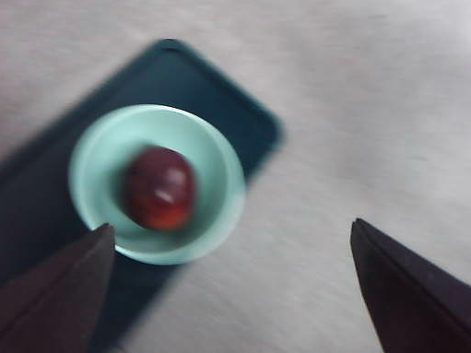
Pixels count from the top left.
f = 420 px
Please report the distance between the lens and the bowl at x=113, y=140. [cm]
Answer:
~33.8 centimetres
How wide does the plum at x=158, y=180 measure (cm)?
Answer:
~5.4 centimetres
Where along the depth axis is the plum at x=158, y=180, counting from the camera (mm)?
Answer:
~308 millimetres
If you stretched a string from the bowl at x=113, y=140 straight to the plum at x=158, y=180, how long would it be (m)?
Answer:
~0.059 metres
